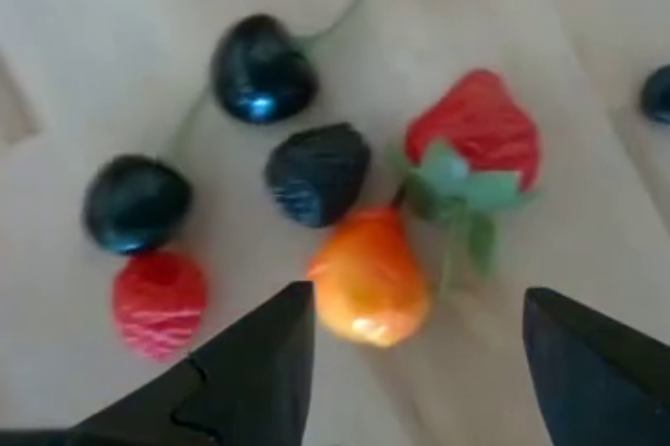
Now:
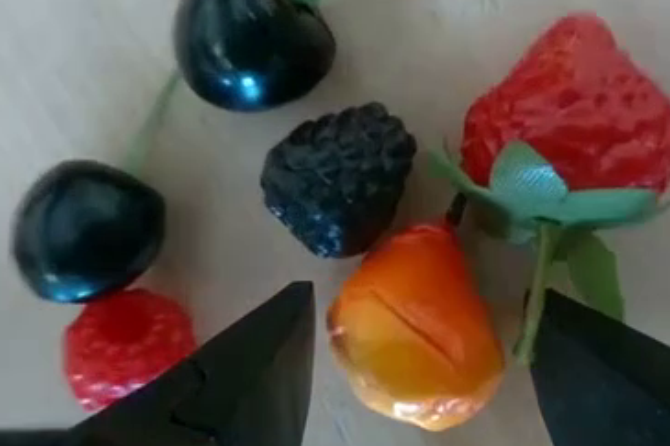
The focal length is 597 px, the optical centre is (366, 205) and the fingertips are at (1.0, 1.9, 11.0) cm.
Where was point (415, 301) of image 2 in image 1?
[371, 258]
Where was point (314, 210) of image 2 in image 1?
[303, 191]
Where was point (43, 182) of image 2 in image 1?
[105, 168]
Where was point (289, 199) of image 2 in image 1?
[286, 183]
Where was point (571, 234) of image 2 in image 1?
[475, 210]
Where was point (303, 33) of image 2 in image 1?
[298, 73]
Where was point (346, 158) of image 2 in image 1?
[324, 157]
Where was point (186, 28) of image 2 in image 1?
[218, 67]
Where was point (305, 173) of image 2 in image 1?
[298, 165]
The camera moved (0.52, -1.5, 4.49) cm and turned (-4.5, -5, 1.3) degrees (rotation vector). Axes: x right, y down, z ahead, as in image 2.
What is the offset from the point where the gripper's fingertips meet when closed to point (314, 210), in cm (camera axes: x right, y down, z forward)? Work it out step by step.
Match in image 1: (303, 191)
Lens distortion: small
Without the rotation = (303, 191) rotated by (4.5, 5, -1.3) degrees = (354, 145)
Parallax in y = 145 - 210 = -65 px
Pixels from centre = 145 - 205 = -60 px
Depth = (focal length · move down - pixels from centre · move ahead) / parallax = (597 · (-1.5) - (-60) · 4.49) / (-65) = (-895.5 - (-269.4)) / (-65) = -626.1 / (-65) = 9.6 cm
Right of the camera = (x - centre x) · depth / focal length = (314 - 366) · 9.6 / 597 = -0.8 cm
Down from the camera = (y - centre y) · depth / focal length = (210 - 205) · 9.6 / 597 = 0.1 cm
Offset = (right, down, depth) - fingertips = (-0.8, 0.1, 9.6) - (1.0, 1.9, 11.0) = (-1.8, -1.8, -1.4) cm
Between the fingers? no
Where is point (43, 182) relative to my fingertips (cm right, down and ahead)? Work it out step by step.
Match in image 1: (105, 168)
Lens distortion: small
Without the rotation = (105, 168) rotated by (4.5, 5, -1.3) degrees = (162, 128)
Parallax in x = 162 - 43 = 119 px
Pixels from centre = 162 - 366 = -204 px
Depth = (focal length · move right - pixels from centre · move ahead) / parallax = (597 · 0.52 - (-204) · 4.49) / 119 = (310.44 - (-915.96)) / 119 = 1226.4 / 119 = 10.3 cm
Right of the camera = (x - centre x) · depth / focal length = (43 - 366) · 10.3 / 597 = -5.6 cm
Down from the camera = (y - centre y) · depth / focal length = (182 - 205) · 10.3 / 597 = -0.4 cm
Offset = (right, down, depth) - fingertips = (-5.6, -0.4, 10.3) - (1.0, 1.9, 11.0) = (-6.6, -2.3, -0.7) cm
Between the fingers? no
